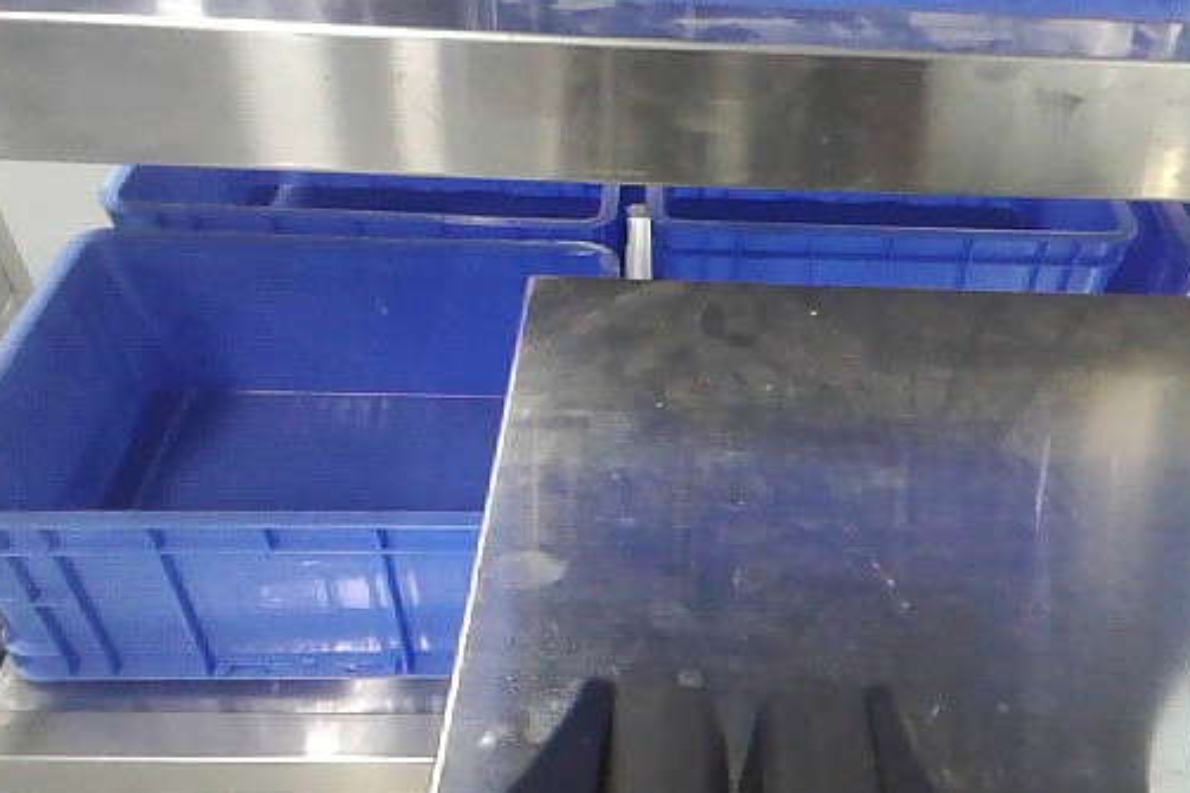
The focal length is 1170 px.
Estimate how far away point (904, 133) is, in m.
0.44
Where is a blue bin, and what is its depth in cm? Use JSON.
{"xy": [143, 195], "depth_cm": 95.0}
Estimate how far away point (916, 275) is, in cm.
86.3
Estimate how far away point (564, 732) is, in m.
0.11
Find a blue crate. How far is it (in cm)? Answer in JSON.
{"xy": [237, 432], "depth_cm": 97.7}
